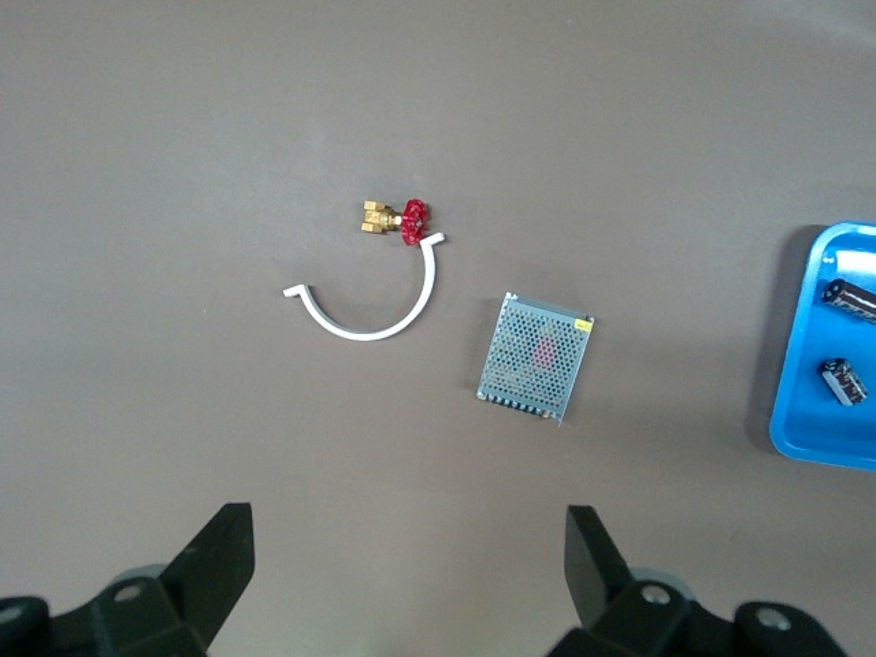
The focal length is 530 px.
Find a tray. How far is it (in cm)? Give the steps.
Pixel: (819, 430)
Edges: (822, 233), (822, 461)
Span in pixels = 461 - 233 = 228 px
Real span ~ 25.2 cm
Distance = focal length * real span / span in pixels = 530 * 25.2 / 228 = 58.6 cm
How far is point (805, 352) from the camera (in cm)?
59.8
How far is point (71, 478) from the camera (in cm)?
70.3
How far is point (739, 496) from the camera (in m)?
0.63
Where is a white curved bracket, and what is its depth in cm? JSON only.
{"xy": [299, 290], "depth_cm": 63.2}
